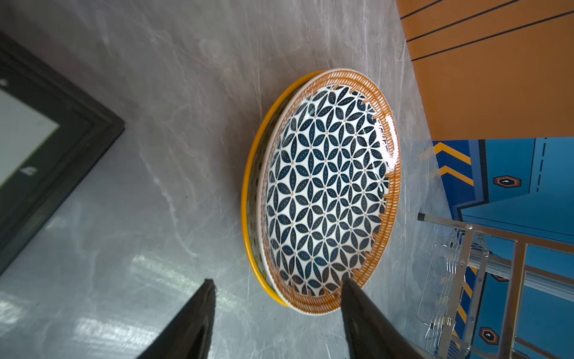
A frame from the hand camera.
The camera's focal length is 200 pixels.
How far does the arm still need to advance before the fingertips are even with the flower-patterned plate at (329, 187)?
about 12.6cm

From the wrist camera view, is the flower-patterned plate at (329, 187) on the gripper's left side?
no

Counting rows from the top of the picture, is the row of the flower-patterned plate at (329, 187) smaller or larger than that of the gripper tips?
smaller

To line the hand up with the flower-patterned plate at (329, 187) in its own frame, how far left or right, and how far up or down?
5.3cm right, then 2.0cm down

